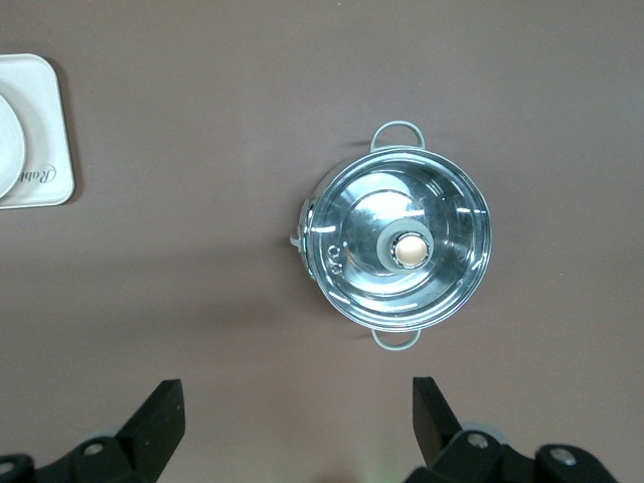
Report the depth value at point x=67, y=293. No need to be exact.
0.63 m
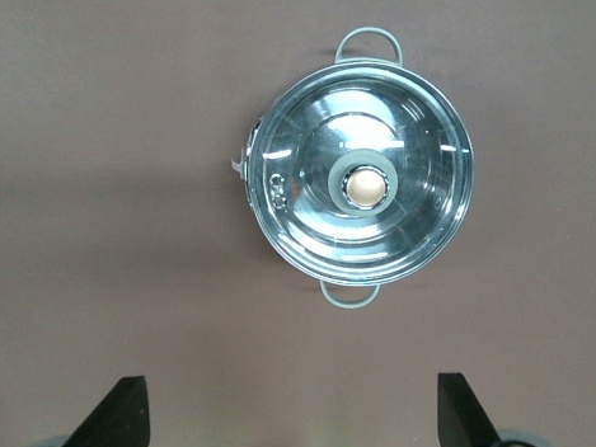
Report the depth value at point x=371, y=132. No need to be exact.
0.60 m
